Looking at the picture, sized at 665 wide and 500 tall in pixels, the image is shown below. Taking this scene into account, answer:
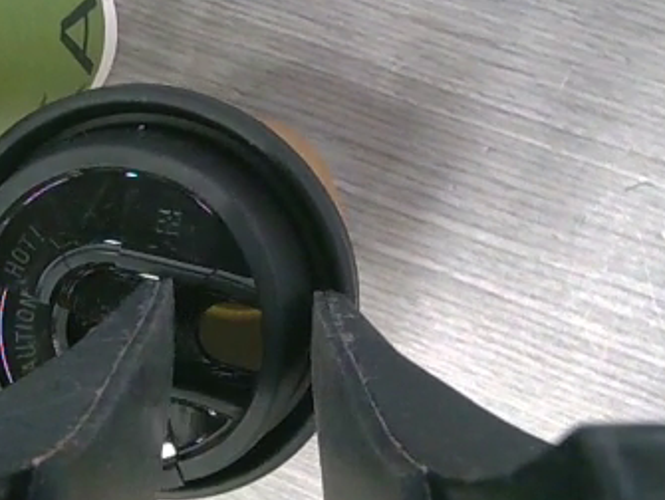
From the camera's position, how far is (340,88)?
23.4 cm

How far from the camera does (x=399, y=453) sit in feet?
0.24

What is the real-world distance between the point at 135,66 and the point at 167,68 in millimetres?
11

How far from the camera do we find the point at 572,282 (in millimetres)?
235

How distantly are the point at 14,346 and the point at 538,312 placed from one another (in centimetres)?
15.2

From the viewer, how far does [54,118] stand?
14.7 cm

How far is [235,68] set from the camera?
0.24 m

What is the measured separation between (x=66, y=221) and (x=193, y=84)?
107 millimetres

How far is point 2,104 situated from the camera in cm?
17.9

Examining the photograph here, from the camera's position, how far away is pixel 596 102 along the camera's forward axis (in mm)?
222

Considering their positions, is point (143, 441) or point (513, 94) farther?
point (513, 94)

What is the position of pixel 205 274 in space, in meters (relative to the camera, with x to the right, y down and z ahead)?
(-0.024, 0.005, 0.143)

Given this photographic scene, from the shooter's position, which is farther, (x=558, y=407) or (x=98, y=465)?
(x=558, y=407)

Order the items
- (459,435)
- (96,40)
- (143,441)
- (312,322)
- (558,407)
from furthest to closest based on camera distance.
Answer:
1. (558,407)
2. (96,40)
3. (312,322)
4. (143,441)
5. (459,435)

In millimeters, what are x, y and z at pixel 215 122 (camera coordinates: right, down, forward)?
(-22, -24, 144)

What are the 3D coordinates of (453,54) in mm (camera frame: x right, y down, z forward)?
(34, -56, 226)

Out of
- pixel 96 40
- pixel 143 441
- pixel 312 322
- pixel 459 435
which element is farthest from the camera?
pixel 96 40

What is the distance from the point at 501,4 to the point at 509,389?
11.5 centimetres

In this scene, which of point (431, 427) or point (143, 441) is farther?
point (143, 441)

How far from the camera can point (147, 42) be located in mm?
241

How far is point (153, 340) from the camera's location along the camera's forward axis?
127mm

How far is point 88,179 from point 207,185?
0.078 feet

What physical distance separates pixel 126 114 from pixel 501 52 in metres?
0.12
